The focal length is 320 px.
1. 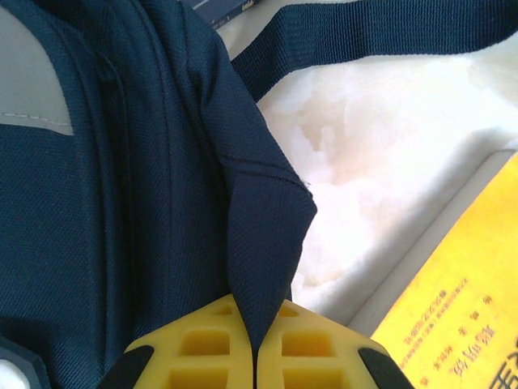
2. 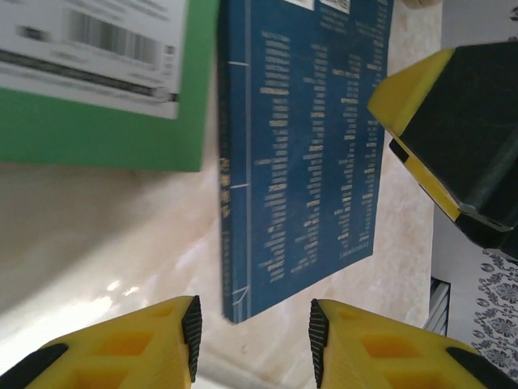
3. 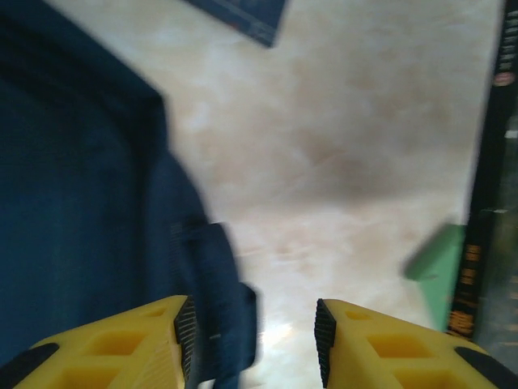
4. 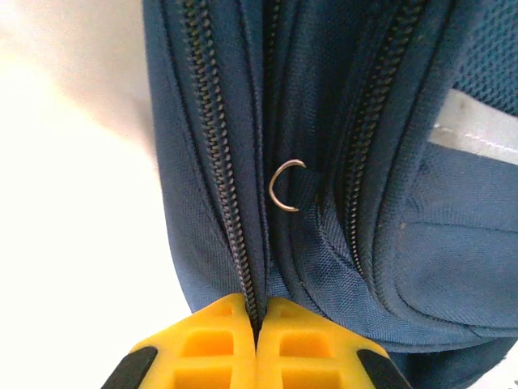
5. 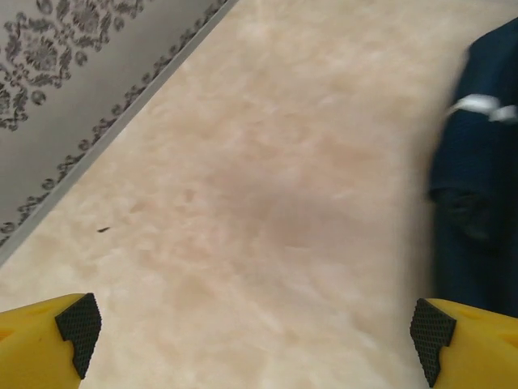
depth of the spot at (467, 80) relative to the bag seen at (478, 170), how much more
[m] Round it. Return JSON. {"value_m": 0.04}
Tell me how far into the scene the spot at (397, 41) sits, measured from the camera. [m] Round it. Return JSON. {"value_m": 0.35}
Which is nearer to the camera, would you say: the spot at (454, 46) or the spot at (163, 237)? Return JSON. {"value": "spot at (163, 237)"}
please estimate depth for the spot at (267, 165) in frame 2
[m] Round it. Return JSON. {"value_m": 0.15}
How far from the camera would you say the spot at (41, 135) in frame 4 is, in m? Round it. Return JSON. {"value_m": 0.10}
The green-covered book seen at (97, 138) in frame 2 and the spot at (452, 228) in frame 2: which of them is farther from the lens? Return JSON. {"value": "spot at (452, 228) in frame 2"}
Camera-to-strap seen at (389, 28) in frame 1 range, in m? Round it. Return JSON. {"value_m": 0.13}
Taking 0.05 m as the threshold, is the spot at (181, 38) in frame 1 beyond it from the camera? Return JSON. {"value": true}
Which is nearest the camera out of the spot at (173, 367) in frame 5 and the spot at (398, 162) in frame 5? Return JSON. {"value": "spot at (173, 367) in frame 5"}
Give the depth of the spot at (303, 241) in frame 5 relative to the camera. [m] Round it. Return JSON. {"value_m": 0.26}
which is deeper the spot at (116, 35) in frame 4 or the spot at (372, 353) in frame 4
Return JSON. {"value": "spot at (116, 35) in frame 4"}
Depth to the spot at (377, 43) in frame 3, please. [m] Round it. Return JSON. {"value_m": 0.29}
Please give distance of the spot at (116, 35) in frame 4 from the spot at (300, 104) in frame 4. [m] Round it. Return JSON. {"value_m": 0.06}
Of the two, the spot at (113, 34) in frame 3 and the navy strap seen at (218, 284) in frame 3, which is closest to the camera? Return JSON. {"value": "navy strap seen at (218, 284) in frame 3"}
